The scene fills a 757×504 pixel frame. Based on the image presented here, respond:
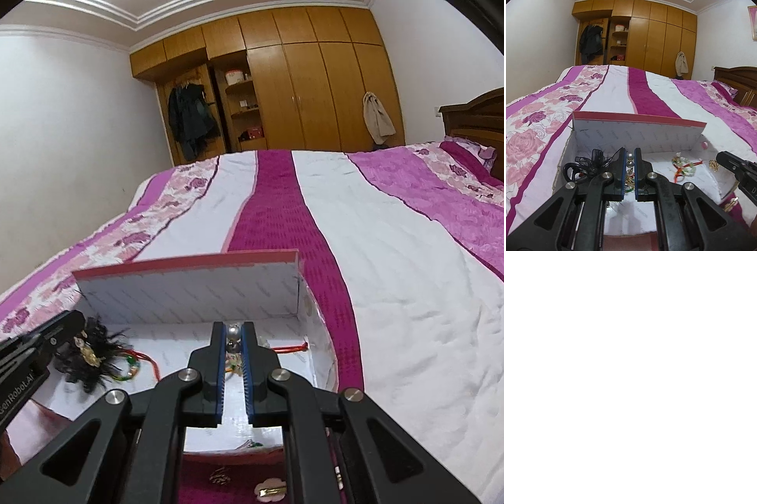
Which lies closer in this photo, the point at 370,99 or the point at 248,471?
the point at 248,471

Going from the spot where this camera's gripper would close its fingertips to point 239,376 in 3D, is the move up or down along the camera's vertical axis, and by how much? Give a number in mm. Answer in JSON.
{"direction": "down", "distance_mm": 60}

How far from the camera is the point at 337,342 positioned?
20.0cm

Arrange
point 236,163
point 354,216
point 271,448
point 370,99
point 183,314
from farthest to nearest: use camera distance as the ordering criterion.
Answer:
point 370,99 → point 236,163 → point 354,216 → point 183,314 → point 271,448

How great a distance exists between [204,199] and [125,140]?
77.27 inches

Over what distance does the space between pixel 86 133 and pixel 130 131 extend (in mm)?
684

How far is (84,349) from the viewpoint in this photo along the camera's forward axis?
0.154 meters

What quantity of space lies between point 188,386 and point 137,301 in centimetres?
20.9

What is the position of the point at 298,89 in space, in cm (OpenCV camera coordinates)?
(51.0, -165.7, 198.7)

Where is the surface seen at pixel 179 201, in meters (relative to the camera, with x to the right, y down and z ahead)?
(-0.289, -0.208, 0.910)

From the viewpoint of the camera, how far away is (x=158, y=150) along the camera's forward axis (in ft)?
8.824

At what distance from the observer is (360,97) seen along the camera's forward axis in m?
1.903

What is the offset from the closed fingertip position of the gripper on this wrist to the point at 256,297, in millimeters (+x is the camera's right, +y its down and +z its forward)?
(15, 0, 110)

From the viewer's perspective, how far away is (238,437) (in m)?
0.131

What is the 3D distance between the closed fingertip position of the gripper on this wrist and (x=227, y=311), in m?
0.124

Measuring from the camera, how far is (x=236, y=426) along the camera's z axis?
140 mm

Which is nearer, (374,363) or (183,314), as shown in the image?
(374,363)

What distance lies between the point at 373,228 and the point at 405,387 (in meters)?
0.330

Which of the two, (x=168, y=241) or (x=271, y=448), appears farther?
(x=168, y=241)

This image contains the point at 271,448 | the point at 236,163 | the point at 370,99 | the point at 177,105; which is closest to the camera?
the point at 271,448

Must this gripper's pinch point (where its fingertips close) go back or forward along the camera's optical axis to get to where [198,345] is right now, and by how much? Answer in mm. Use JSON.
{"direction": "forward", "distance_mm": 96}

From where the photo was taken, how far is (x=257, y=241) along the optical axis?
16.99 inches

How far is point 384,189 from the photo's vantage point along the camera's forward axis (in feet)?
2.253

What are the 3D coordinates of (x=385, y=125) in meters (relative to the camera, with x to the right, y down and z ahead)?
(1.400, -1.320, 1.923)

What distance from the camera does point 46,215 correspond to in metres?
1.220

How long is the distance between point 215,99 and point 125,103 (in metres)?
1.074

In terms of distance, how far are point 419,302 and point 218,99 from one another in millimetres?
3080
